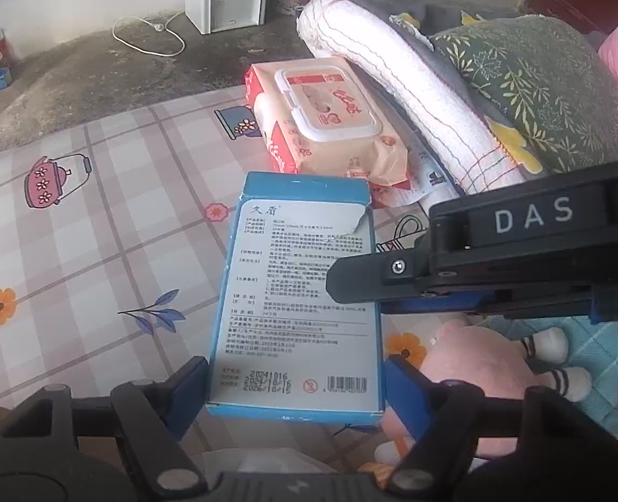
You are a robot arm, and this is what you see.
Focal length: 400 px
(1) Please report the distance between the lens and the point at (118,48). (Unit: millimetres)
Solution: ~1222 millimetres
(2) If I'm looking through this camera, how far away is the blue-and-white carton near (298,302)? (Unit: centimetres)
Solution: ~15.4 centimetres
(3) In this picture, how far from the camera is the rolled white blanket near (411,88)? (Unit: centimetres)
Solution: ~35.1 centimetres
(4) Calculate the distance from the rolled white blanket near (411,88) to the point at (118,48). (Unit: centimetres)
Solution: ~132.4 centimetres
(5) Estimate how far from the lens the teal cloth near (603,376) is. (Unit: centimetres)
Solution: ~23.5 centimetres
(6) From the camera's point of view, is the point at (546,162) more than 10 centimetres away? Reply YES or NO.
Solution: YES
